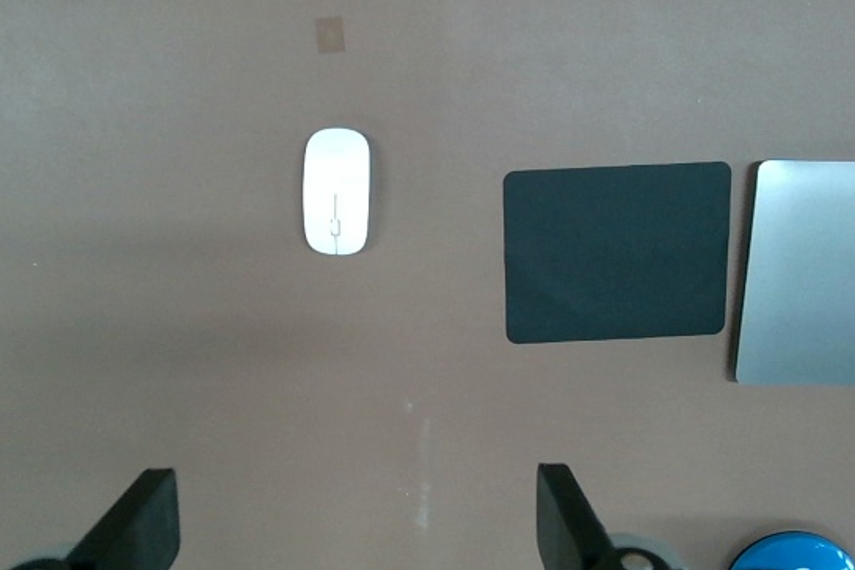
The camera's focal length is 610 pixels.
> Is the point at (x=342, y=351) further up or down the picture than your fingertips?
Up.
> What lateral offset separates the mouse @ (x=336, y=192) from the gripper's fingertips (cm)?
Left 5 centimetres.
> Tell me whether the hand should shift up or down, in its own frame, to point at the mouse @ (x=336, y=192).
Up.
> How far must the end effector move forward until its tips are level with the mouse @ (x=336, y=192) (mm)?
Around 384 millimetres.
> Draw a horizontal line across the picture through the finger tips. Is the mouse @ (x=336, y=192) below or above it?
Above.
